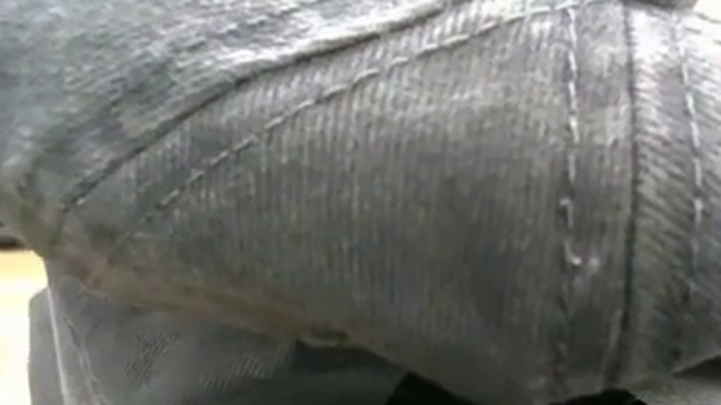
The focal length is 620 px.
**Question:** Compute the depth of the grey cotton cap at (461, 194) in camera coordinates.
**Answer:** approximately 0.065 m

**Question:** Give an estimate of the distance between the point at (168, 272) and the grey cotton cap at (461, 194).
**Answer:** approximately 0.035 m

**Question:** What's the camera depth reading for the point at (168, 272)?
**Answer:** approximately 0.075 m

